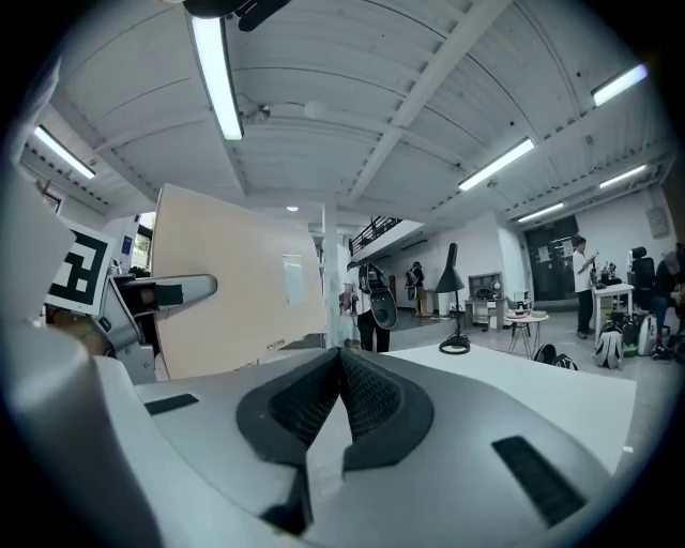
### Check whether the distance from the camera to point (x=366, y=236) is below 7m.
yes

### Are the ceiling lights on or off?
The ceiling lights are on.

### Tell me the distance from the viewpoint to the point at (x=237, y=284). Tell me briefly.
That's 0.21m.

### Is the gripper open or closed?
The gripper looks closed, with its fingertips meeting at the far end.

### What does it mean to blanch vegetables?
Boil them briefly, then cool them in ice water.

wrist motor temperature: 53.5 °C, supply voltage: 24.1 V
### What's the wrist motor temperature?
53.5 °C

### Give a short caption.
A fisheye view past a gripper's fingers shows a white table, a black lamp and people in a large workshop.

